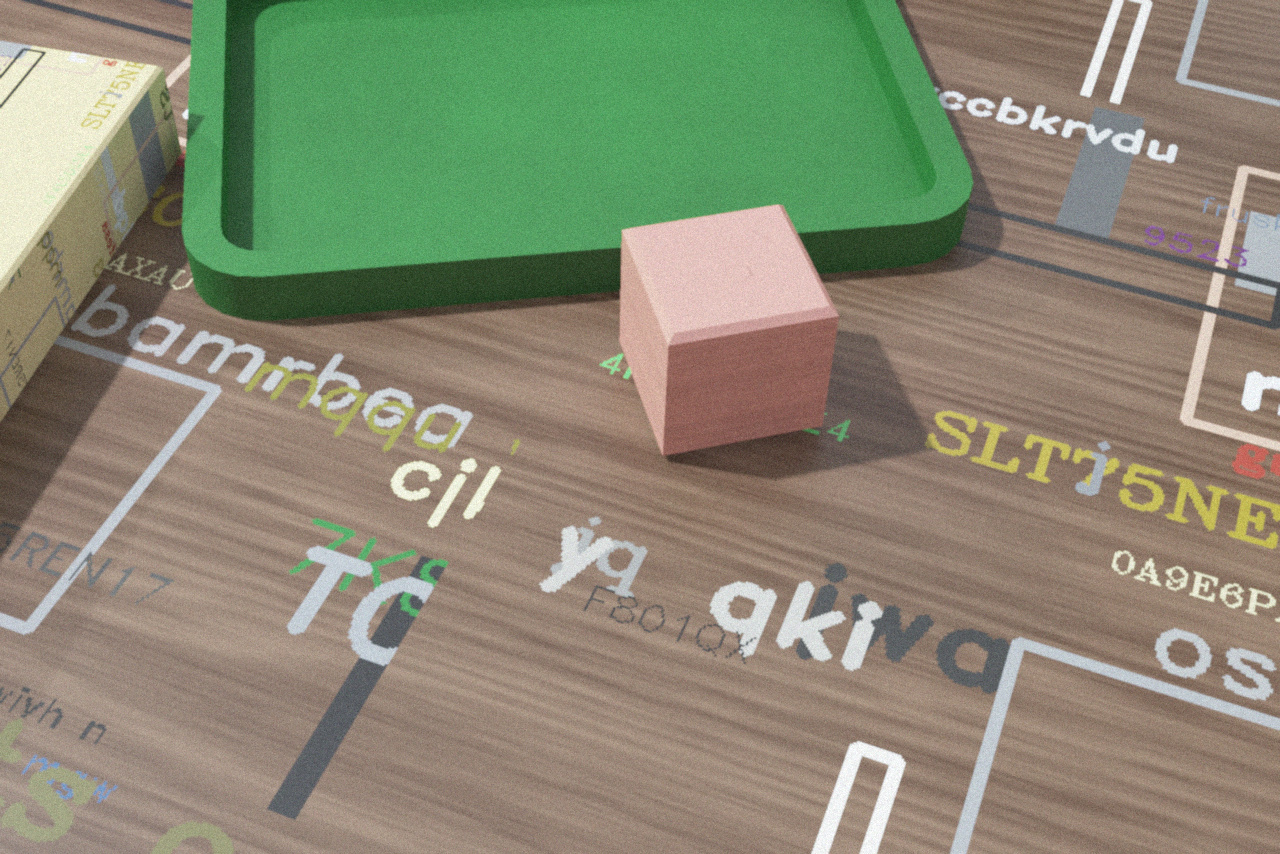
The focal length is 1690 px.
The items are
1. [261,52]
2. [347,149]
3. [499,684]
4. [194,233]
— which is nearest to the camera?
[499,684]

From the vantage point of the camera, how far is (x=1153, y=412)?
30.6cm

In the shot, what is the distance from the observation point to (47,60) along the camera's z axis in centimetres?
33.2

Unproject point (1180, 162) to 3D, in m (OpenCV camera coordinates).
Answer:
(0.114, -0.056, 0.356)

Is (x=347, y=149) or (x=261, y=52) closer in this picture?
(x=347, y=149)

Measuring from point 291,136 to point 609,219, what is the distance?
70 mm

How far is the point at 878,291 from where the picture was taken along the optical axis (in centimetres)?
32.6

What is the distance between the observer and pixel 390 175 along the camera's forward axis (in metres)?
0.341

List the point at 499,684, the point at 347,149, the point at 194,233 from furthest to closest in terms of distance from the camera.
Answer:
the point at 347,149
the point at 194,233
the point at 499,684

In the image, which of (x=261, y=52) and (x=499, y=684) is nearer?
(x=499, y=684)

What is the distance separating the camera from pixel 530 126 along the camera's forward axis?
0.354m

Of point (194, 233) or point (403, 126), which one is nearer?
point (194, 233)

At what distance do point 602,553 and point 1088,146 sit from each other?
15.1 cm

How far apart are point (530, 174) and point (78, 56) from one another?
0.092 metres

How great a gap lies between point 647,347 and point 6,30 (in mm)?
183

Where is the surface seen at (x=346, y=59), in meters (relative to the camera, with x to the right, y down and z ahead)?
(-0.064, -0.080, 0.368)

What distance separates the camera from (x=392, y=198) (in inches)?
13.25

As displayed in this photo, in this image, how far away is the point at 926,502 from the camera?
11.41 inches

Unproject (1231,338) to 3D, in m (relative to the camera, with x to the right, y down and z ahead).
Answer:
(0.112, -0.017, 0.319)

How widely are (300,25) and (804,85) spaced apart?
11.3cm

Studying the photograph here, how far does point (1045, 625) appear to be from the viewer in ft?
0.894

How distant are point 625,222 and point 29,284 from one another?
4.25 inches

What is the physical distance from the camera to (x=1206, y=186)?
35.0 cm
